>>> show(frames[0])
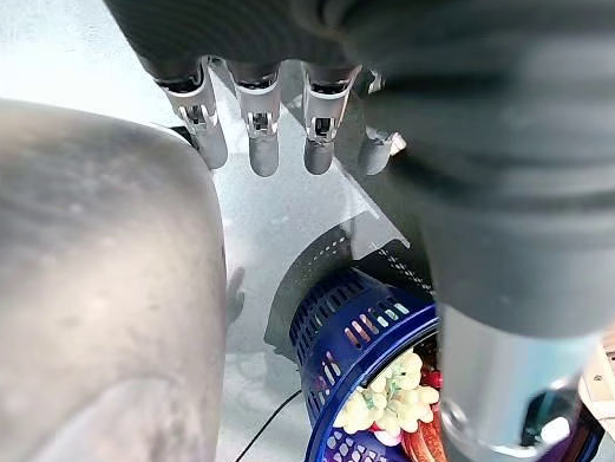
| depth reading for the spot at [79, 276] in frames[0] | 10.6 cm |
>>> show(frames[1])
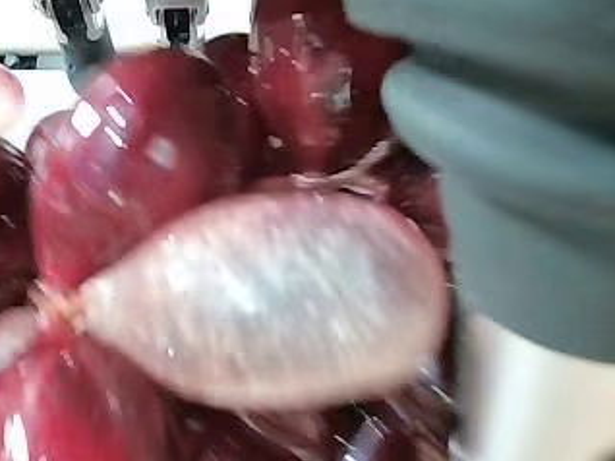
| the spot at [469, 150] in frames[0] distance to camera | 5.6 cm |
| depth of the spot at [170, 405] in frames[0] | 11.7 cm |
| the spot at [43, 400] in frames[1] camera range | 7.2 cm |
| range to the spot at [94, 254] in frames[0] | 11.1 cm |
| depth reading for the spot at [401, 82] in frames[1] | 6.6 cm |
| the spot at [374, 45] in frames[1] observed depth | 8.2 cm |
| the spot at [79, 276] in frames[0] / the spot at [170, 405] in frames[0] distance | 5.1 cm |
